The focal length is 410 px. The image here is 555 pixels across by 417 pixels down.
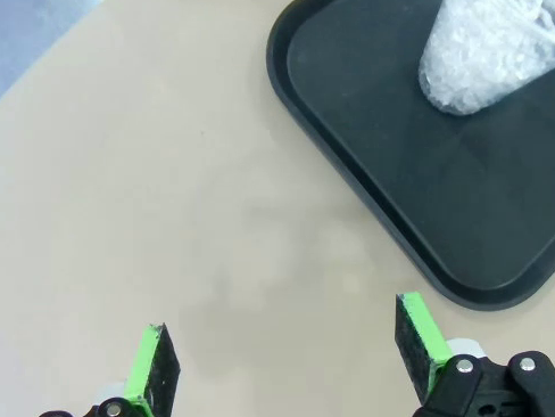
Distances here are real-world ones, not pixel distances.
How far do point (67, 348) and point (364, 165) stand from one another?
27.7 cm

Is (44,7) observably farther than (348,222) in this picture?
Yes

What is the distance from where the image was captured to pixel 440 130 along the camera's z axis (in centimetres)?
27.9

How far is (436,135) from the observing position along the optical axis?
0.916 ft

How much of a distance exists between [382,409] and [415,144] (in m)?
0.19

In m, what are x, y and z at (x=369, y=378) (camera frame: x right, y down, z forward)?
(0.065, 0.121, 0.270)

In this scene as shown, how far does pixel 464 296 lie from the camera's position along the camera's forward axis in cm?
26.3

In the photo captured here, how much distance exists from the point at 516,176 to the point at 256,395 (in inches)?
9.91

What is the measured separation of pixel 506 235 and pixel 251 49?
0.782 ft

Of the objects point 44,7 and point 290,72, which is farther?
point 44,7

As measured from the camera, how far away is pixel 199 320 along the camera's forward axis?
0.29m

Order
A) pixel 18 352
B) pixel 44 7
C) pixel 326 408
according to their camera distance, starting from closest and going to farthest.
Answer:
1. pixel 326 408
2. pixel 18 352
3. pixel 44 7

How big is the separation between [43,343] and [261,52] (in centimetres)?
30.2

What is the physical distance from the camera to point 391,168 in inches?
11.05

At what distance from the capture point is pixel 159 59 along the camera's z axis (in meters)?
0.31

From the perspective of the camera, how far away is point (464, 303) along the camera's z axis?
0.861 ft

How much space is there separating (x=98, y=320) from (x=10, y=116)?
0.20 m

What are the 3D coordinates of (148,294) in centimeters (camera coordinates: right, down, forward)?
(-9.7, 6.5, 29.4)

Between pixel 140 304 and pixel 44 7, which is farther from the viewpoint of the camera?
pixel 44 7

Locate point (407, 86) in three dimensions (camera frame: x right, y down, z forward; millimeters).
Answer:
(96, -91, 285)

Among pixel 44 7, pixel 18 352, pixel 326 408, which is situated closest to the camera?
pixel 326 408

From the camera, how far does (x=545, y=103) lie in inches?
10.73

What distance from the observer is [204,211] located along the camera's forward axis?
0.29 m
